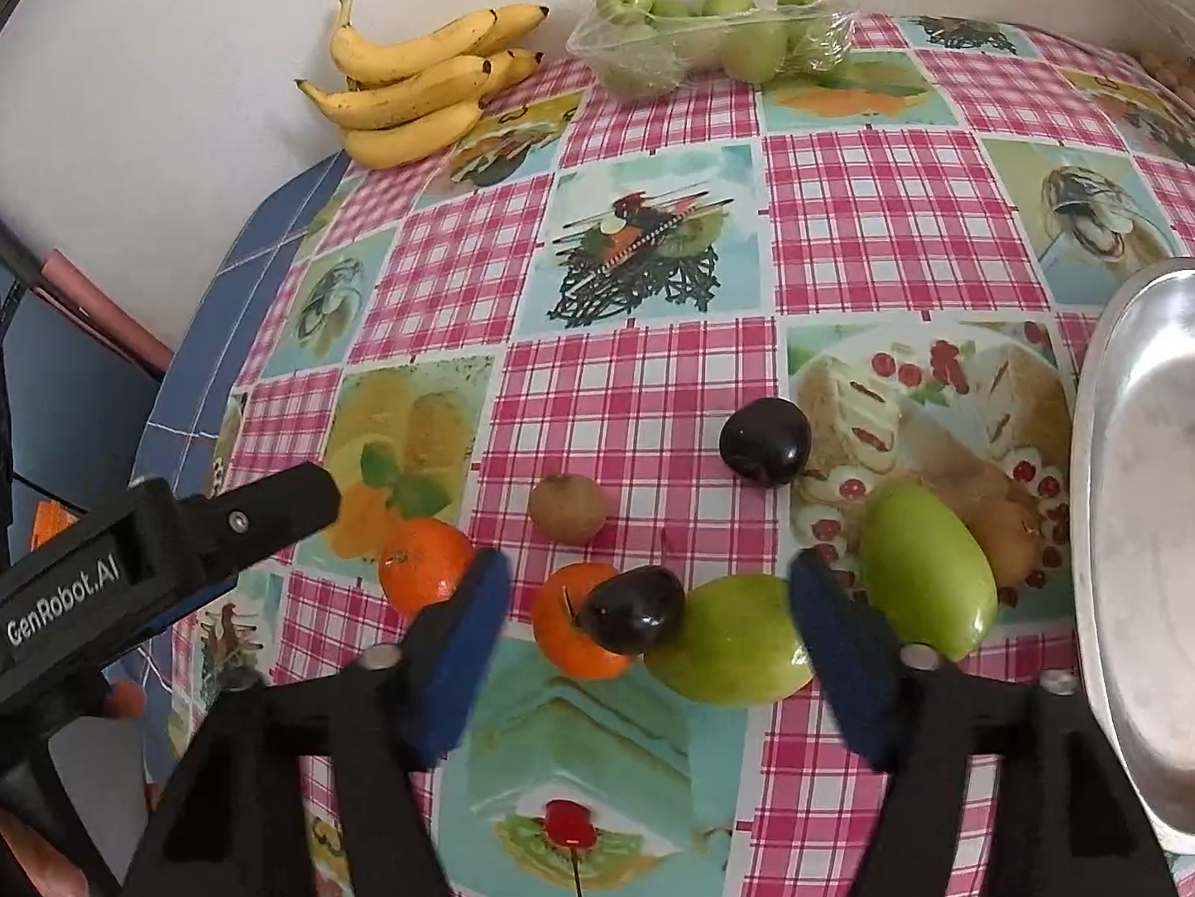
1. Edge to edge, how wide is the dark plum at [769, 434]?
1. 1 centimetre
2. 3 centimetres
2
2. Guess how far the tangerine at [424, 557] is from the lens.
1. 33 centimetres
2. 16 centimetres
3. 8 centimetres
4. 68 centimetres
2
3. Distance between the tangerine at [424, 557] and the dark plum at [769, 434] please
1. 18 centimetres
2. 38 centimetres
3. 13 centimetres
4. 26 centimetres
3
